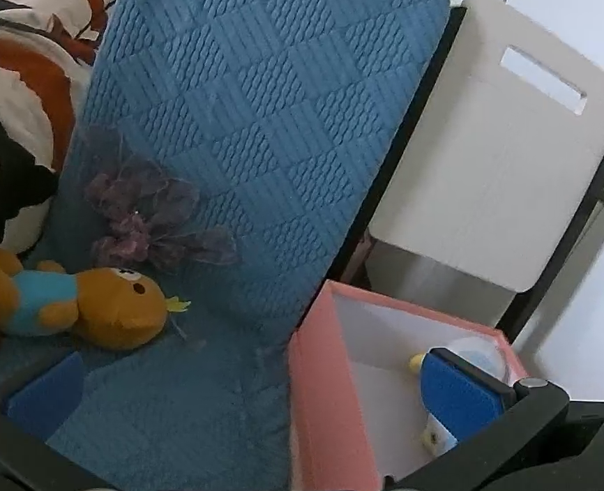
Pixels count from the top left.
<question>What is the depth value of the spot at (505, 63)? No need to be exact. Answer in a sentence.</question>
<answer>The photo places the spot at (505, 63) at a depth of 0.64 m.</answer>
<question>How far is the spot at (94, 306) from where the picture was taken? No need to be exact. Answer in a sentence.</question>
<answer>Measured from the camera, the spot at (94, 306) is 0.53 m away.</answer>
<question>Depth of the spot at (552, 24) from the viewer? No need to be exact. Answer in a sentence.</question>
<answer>From where the picture was taken, the spot at (552, 24) is about 1.10 m away.</answer>
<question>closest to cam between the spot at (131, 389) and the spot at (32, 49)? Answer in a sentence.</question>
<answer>Of the spot at (131, 389) and the spot at (32, 49), the camera is closer to the spot at (131, 389).</answer>
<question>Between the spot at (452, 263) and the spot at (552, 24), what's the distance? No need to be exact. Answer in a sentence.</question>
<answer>The spot at (452, 263) and the spot at (552, 24) sit about 0.77 m from each other.</answer>
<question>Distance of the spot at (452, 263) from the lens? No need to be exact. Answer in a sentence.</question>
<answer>The spot at (452, 263) appears at a camera distance of 0.75 m.</answer>
